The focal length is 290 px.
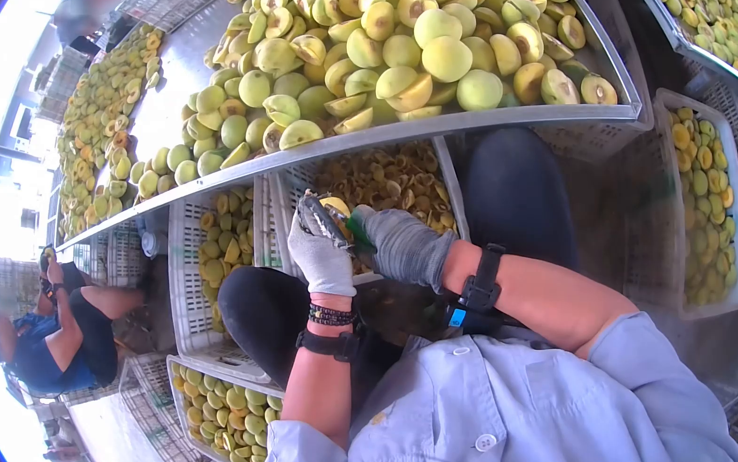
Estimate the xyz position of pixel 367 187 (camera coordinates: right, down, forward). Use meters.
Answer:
(-0.004, -0.093, 0.622)

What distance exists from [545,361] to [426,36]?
36.9 cm

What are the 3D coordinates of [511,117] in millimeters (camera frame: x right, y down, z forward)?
(161, -130, 282)

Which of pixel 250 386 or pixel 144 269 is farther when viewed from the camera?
pixel 144 269

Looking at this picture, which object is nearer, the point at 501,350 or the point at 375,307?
the point at 501,350

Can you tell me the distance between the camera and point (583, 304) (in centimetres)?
21.0

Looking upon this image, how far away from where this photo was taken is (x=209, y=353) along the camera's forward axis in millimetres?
656

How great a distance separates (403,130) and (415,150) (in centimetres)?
33.6

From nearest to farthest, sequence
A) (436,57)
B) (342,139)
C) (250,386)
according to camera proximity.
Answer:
(436,57), (342,139), (250,386)

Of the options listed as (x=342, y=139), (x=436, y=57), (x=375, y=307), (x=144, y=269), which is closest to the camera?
(x=436, y=57)

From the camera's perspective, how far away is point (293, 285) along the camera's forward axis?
0.389m

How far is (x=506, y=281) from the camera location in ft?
0.850

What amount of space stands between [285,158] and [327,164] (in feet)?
1.284

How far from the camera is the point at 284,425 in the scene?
10.09 inches

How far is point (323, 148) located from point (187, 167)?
11.57 inches

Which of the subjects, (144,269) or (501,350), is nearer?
(501,350)

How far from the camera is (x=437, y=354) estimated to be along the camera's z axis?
0.912 feet

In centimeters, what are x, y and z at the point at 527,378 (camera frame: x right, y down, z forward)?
(12.6, 12.0, 18.5)

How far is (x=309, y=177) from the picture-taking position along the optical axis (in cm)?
74.1

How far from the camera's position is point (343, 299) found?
0.318m

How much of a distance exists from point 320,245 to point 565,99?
350 millimetres

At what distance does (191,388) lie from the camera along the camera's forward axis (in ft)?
2.050

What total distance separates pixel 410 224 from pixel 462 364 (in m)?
0.157
